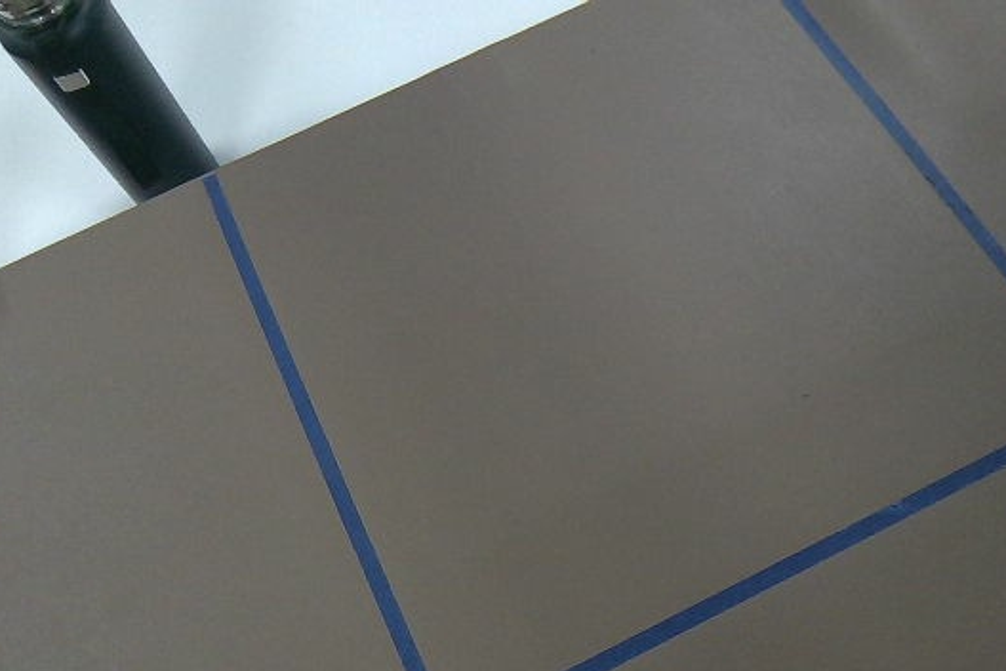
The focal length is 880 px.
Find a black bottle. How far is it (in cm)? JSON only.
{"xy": [75, 46], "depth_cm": 53.6}
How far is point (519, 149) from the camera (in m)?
0.57
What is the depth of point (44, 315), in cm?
56.5
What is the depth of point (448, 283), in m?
0.55
